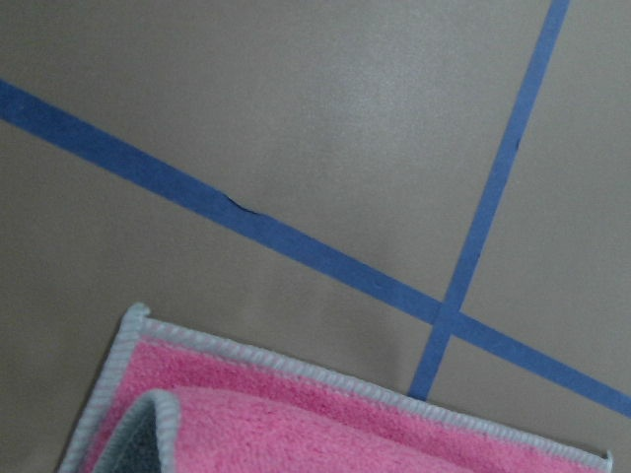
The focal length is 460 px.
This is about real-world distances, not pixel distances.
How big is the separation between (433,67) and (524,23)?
0.184 ft

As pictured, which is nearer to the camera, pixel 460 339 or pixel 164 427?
pixel 164 427

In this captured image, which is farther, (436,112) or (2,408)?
(436,112)

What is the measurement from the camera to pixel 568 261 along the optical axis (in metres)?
0.22

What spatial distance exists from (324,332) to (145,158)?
87 millimetres

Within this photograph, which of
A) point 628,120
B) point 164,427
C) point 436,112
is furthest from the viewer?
point 628,120

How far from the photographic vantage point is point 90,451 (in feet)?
0.45

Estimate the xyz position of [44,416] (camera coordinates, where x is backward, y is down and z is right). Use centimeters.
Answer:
(-13.6, 5.3, -8.0)

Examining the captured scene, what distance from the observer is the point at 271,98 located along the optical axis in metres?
0.16

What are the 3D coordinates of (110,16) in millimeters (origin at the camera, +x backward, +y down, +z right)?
(-141, -69, -63)

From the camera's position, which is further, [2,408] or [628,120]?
[628,120]

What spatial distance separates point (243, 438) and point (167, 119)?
99mm

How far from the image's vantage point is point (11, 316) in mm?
132

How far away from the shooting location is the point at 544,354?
0.697ft

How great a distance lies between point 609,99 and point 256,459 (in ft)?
0.76

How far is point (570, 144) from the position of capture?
21.7 cm

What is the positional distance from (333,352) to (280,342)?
0.02 metres

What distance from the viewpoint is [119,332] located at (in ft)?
0.46

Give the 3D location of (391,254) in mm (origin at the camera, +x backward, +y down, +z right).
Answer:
(-180, 6, 30)

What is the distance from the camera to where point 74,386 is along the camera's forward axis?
0.14 meters

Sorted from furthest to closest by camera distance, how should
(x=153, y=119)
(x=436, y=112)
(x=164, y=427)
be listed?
(x=436, y=112)
(x=153, y=119)
(x=164, y=427)

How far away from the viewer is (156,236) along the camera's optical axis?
14.7 cm

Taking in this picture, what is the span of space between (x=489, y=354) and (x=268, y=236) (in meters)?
0.11
